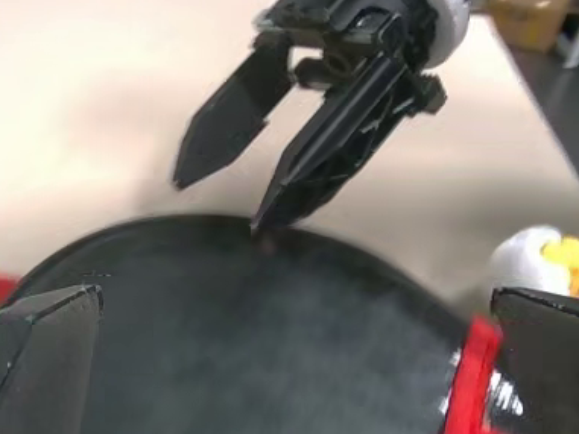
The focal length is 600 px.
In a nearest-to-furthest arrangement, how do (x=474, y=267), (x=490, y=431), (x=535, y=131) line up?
(x=490, y=431) → (x=474, y=267) → (x=535, y=131)

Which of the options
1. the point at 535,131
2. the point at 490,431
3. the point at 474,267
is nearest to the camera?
the point at 490,431

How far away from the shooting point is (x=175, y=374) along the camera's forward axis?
0.632 feet

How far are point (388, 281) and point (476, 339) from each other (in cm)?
4.5

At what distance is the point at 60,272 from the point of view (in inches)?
9.34

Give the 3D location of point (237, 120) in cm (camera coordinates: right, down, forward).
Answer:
(-2.3, -4.0, 25.2)

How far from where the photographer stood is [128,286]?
22.1cm

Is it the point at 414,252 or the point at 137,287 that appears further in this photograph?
the point at 414,252

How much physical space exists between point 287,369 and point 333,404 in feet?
0.063

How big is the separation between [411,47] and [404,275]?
0.326 feet

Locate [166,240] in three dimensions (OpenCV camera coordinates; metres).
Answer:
(-0.056, 0.011, 0.265)

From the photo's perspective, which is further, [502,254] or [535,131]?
[535,131]

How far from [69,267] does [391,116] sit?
0.466 feet

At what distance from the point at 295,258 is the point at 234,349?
0.242ft

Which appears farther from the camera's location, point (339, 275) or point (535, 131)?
point (535, 131)

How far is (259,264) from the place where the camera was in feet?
0.864

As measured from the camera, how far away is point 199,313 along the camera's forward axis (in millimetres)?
213

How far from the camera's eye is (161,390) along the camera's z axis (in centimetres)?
18.7

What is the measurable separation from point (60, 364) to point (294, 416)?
4.81 inches

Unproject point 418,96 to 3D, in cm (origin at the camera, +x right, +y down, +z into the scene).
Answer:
(4.9, -4.6, 23.7)

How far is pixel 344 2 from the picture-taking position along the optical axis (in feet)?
0.726

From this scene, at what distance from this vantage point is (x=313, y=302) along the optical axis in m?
0.252

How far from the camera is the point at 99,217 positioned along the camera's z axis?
29.2cm
